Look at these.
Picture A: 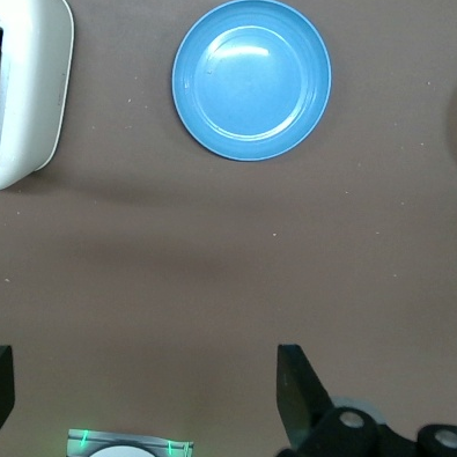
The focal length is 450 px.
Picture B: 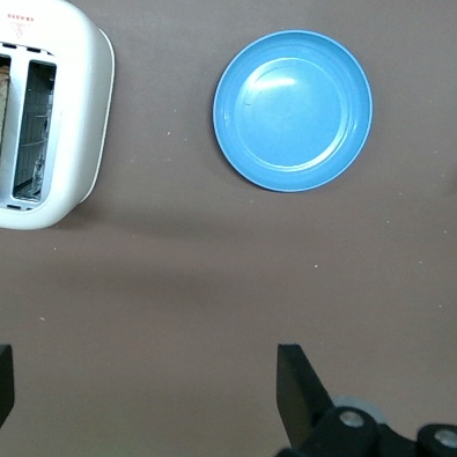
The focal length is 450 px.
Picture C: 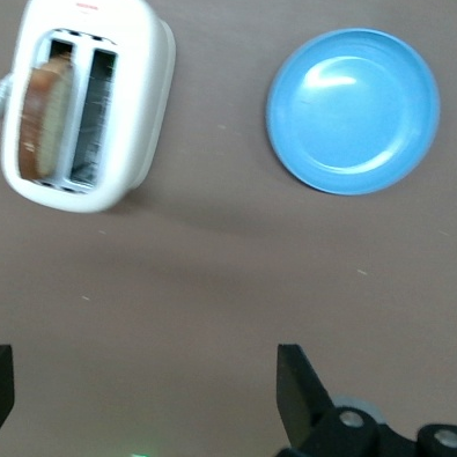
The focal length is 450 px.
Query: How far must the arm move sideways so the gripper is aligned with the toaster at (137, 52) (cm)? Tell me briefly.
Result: Something like 2.5 cm left.
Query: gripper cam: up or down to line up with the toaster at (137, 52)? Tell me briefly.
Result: Up.
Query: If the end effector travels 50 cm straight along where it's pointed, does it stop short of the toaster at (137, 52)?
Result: No
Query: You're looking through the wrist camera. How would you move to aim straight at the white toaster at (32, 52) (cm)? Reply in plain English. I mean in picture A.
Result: Needs 12.2 cm left and 16.2 cm up to point at the white toaster at (32, 52).
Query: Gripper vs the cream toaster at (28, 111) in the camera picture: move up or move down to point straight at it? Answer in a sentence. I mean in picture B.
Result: It has to go up to point at the cream toaster at (28, 111).
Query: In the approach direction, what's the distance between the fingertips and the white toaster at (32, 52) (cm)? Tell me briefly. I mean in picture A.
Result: 26.5 cm.
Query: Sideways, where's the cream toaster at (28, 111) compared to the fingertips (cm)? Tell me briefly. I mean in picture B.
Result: Should be 13.0 cm left.
